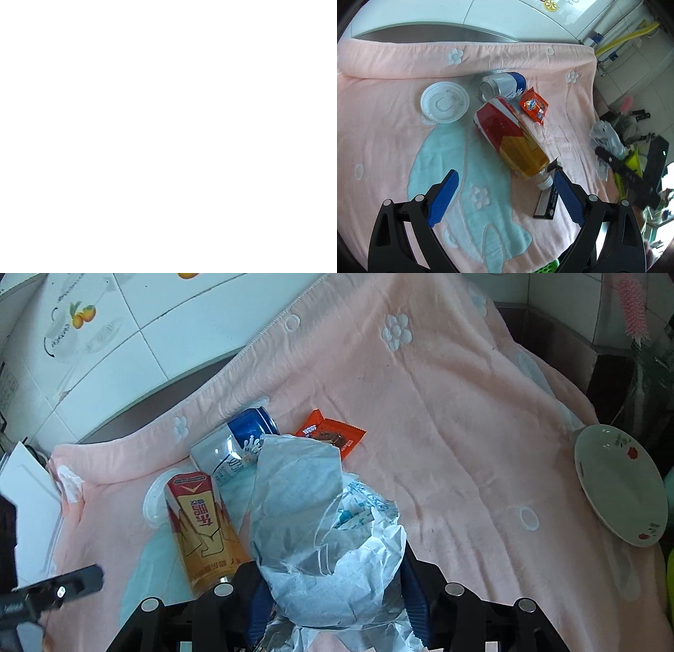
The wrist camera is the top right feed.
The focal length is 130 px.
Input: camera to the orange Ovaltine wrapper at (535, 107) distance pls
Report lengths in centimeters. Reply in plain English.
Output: Relative to the camera, the orange Ovaltine wrapper at (535, 107) sits at a depth of 32.3 cm.
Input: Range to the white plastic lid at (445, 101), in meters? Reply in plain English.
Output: Seen from the camera, the white plastic lid at (445, 101) lies at a depth of 0.230 m.
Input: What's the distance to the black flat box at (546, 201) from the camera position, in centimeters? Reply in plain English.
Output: From the viewpoint of this photo, the black flat box at (546, 201) is 20.1 cm away.
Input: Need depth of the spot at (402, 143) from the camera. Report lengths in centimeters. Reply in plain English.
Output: The spot at (402, 143) sits 16.1 cm from the camera.
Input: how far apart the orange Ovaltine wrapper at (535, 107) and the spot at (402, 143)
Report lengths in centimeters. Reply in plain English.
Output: The distance separating the orange Ovaltine wrapper at (535, 107) and the spot at (402, 143) is roughly 30.5 cm.
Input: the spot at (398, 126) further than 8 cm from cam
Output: Yes
